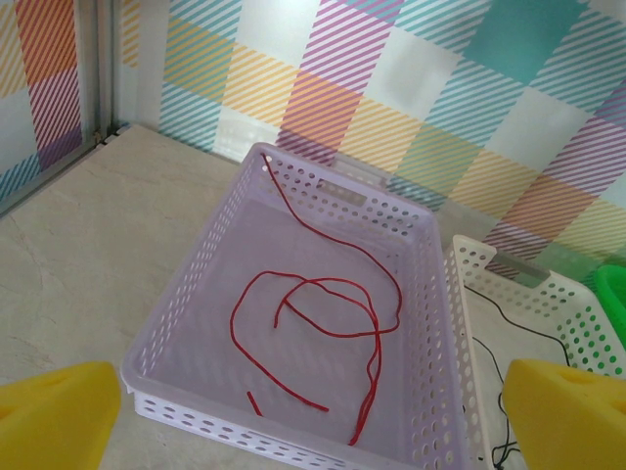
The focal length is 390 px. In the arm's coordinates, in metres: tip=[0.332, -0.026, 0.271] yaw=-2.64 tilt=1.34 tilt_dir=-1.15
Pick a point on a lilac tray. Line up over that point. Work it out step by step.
Lilac tray: at (196, 294)
Spot straight below the gripper: below the image
Offset right in the image ≈ -0.034 m
Offset up in the image ≈ 0.213 m
Image right, in the arm's axes = (cos(yaw), sin(yaw)) = (cos(-2.64), sin(-2.64)) = (-0.877, -0.481)
Image up, in the arm's axes = (-sin(yaw), cos(yaw)) = (0.481, -0.877)
Move = offset right × image right + offset up × image up = -0.034 × (-0.877, -0.481) + 0.213 × (0.481, -0.877) = (0.132, -0.170) m
New position = tip + move = (0.332, -0.026) + (0.132, -0.170) = (0.464, -0.196) m
Distance to move = √(0.132² + (-0.170)²) = 0.215 m
Lined up to begin with (within 0.02 m)? 0.215 ≥ 0.02, so no
